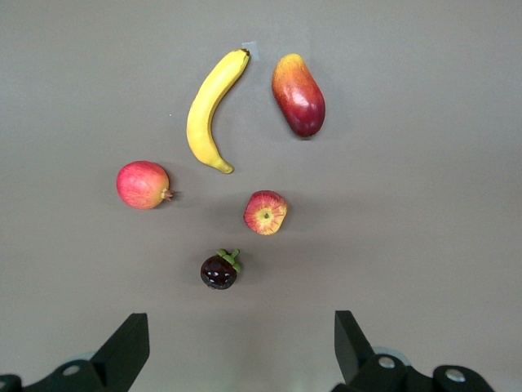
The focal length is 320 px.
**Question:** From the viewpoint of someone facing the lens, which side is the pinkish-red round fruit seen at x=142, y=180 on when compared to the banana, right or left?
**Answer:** right

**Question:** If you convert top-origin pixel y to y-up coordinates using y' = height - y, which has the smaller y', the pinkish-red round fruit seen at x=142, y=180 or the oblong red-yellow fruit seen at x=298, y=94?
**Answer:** the pinkish-red round fruit

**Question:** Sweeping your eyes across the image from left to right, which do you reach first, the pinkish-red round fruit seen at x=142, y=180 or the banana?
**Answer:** the pinkish-red round fruit

